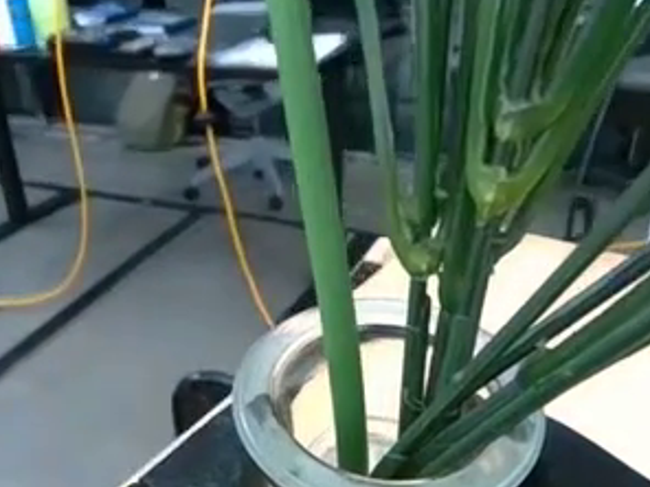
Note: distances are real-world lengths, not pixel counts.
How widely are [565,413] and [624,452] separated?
27 mm

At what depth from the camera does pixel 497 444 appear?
8.5 centimetres

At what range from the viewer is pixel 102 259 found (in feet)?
8.767

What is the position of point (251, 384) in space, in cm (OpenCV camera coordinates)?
(-1.1, 2.1, 10.2)

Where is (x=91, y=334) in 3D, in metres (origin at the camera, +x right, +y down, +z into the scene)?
(-0.744, 0.290, 2.204)

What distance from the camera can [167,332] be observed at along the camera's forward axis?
2.222 meters

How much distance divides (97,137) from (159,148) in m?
0.526

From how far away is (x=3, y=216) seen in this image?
303.3cm

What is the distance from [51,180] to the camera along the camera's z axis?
11.064 feet

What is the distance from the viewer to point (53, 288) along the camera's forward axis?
2.479 metres

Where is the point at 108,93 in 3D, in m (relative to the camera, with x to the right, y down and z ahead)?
(-1.158, -0.797, 3.809)

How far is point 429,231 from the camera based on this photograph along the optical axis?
3.39 inches

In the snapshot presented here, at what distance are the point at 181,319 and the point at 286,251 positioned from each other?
1.936 feet

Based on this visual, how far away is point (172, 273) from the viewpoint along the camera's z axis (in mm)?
2591

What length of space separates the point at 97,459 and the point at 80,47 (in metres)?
1.136

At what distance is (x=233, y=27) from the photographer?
2238 mm

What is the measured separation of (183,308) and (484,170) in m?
2.348

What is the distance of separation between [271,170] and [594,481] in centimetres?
318.8
